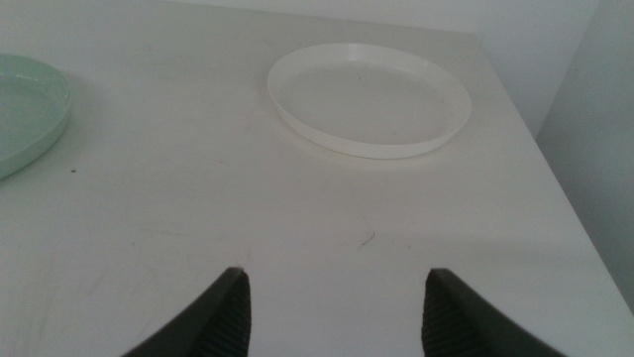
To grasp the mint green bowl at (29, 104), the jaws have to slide left.
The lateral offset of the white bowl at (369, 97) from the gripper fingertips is 1.7 in to the right.
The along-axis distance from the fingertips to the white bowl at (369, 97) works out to 13.4 in.
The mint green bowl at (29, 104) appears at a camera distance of 14.8 in.
